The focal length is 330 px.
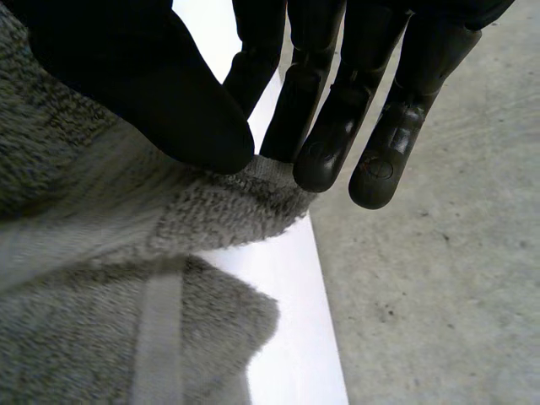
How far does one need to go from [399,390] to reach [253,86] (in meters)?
0.41

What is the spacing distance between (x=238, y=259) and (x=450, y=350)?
0.30 meters

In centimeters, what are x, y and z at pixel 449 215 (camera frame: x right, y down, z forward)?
(23.2, 2.0, 42.1)

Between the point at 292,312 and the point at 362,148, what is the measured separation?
282mm

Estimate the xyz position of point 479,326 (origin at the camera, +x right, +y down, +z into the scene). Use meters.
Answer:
(0.244, 0.146, 0.378)

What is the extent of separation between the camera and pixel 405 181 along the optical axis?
1.494 feet

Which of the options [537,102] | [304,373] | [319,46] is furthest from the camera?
[537,102]

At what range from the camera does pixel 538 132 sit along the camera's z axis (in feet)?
1.32

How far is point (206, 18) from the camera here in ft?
1.11

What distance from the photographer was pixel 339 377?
409 millimetres

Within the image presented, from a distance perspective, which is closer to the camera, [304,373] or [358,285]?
[304,373]

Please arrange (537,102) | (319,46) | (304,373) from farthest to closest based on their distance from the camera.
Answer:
1. (537,102)
2. (304,373)
3. (319,46)

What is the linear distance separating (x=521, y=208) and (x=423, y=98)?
37.2 cm

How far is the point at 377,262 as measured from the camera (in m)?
0.44

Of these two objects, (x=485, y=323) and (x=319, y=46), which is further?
(x=485, y=323)

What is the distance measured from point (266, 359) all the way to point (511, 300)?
307mm

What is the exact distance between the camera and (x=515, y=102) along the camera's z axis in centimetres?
42.2

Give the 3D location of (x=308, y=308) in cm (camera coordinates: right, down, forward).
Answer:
(4.6, 12.1, 37.0)

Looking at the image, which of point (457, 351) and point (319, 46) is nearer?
point (319, 46)

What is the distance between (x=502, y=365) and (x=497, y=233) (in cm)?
14.7

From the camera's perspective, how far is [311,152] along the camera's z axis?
12.3 cm

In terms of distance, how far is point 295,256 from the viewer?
381mm

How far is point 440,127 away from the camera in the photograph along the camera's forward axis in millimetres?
454
